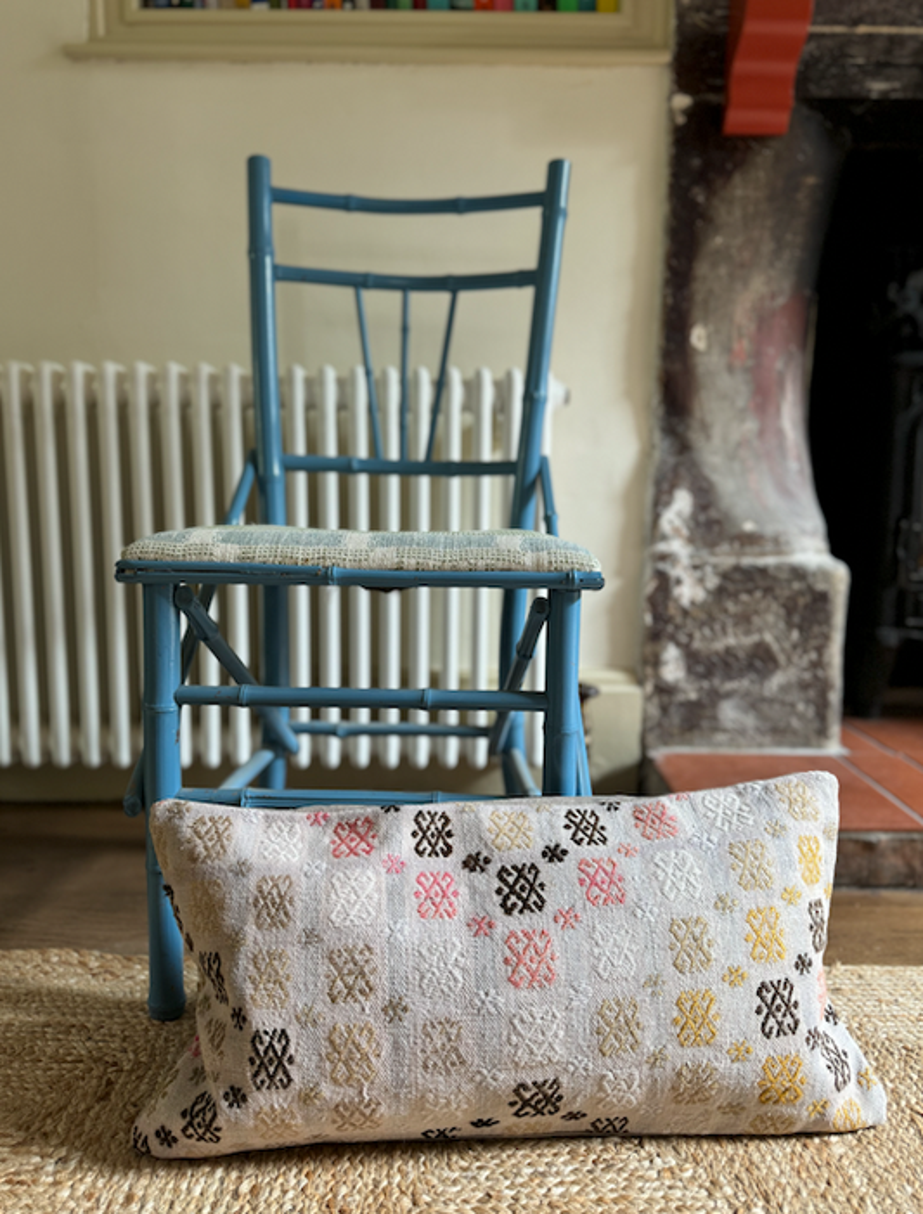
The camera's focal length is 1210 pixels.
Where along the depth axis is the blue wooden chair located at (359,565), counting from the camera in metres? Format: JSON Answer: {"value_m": 1.01}
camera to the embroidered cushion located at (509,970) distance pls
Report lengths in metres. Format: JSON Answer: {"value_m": 0.93}
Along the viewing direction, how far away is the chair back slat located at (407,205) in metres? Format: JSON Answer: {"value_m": 1.43}
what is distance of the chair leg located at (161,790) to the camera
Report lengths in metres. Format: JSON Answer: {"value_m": 1.05}
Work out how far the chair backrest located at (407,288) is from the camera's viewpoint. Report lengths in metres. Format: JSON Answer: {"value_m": 1.46}
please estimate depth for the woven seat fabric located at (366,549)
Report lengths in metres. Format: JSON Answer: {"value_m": 1.01}
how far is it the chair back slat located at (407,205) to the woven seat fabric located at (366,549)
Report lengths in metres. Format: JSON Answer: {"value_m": 0.59}
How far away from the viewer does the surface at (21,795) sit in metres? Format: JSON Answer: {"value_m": 1.82}
